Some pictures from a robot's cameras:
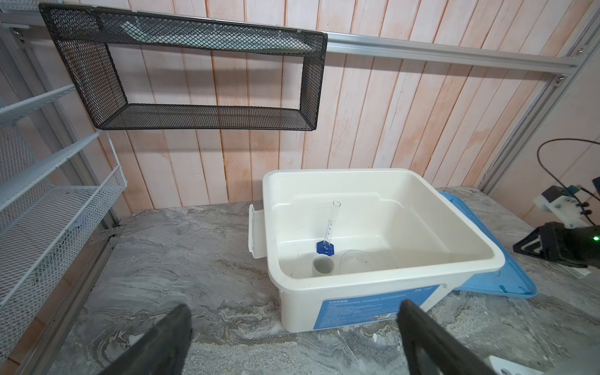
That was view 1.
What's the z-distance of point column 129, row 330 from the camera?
Approximately 33.7cm.

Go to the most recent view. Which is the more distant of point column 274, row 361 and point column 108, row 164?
Point column 108, row 164 is further.

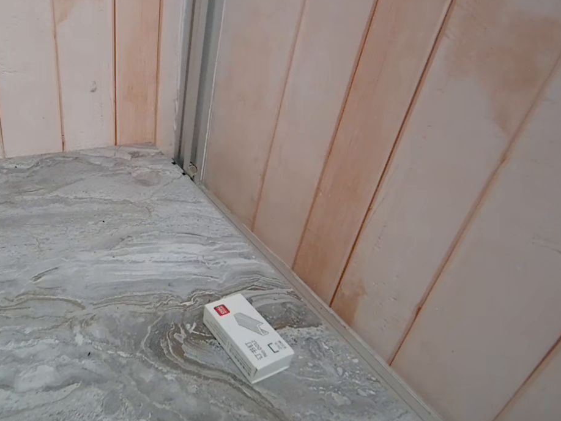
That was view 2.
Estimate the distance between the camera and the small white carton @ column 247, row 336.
It's about 26.1cm away.

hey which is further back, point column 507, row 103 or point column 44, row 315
Point column 507, row 103 is more distant.

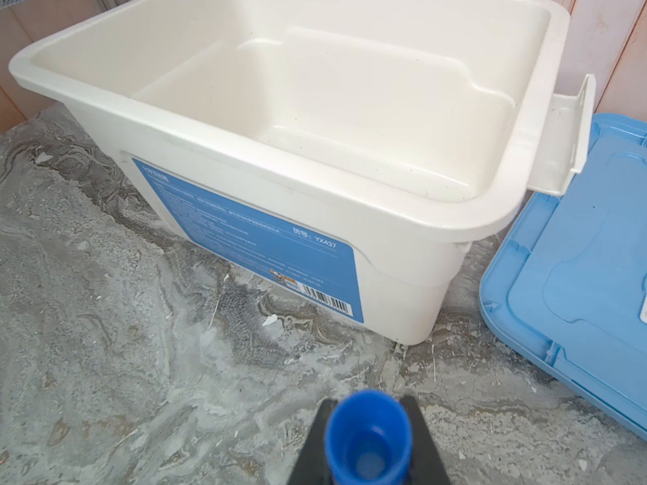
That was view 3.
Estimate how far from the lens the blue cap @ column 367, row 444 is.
Looks like 7.8cm.

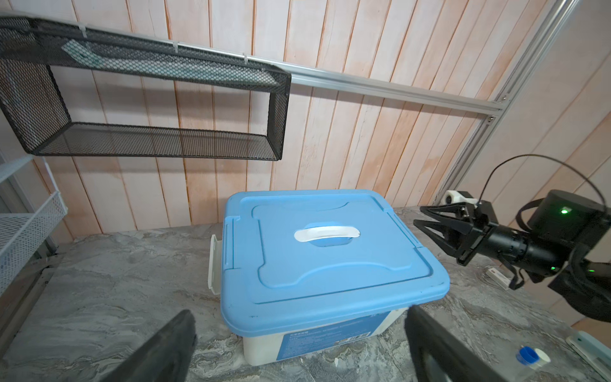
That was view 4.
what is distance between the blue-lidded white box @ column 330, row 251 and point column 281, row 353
roughly 16.5cm

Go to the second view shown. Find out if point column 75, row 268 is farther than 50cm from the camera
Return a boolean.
False

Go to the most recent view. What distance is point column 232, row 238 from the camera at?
About 32.3cm from the camera.

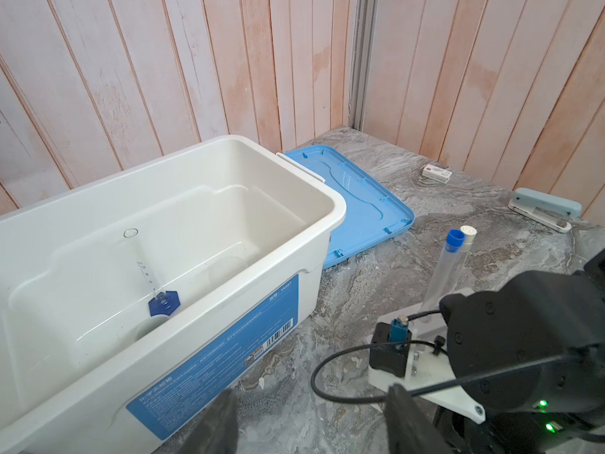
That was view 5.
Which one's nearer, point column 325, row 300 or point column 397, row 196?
Point column 325, row 300 is the nearer one.

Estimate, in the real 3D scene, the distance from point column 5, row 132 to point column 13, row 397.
That's roughly 32.8cm.

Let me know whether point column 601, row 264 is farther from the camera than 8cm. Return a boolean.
True

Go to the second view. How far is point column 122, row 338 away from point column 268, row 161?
My estimate is 25.9cm.

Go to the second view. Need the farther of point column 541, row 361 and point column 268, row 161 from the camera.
That's point column 268, row 161.

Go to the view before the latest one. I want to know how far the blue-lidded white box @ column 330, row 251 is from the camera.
I'd estimate 33.0cm.

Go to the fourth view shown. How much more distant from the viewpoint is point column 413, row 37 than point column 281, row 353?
Roughly 17.6cm.

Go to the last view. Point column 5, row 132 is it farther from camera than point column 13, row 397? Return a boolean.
True

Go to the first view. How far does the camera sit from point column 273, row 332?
That's 35.1cm.

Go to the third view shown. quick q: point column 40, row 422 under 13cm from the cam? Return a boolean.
False

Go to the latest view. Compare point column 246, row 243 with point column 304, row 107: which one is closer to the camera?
Should be point column 246, row 243.

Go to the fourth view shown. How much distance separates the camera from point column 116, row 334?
35.3cm from the camera.

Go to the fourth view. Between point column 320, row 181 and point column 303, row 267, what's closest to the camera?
Looks like point column 303, row 267.

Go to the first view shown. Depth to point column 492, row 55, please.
It's roughly 47.7cm from the lens.

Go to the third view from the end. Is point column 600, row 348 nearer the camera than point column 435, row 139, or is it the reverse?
Looks like point column 600, row 348.

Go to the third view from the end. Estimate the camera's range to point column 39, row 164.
Approximately 47.7cm.

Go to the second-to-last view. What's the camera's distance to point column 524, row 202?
It's roughly 65.1cm from the lens.

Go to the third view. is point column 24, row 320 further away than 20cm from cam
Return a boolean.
True

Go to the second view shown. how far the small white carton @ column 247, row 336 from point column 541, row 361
That's roughly 16.7cm.

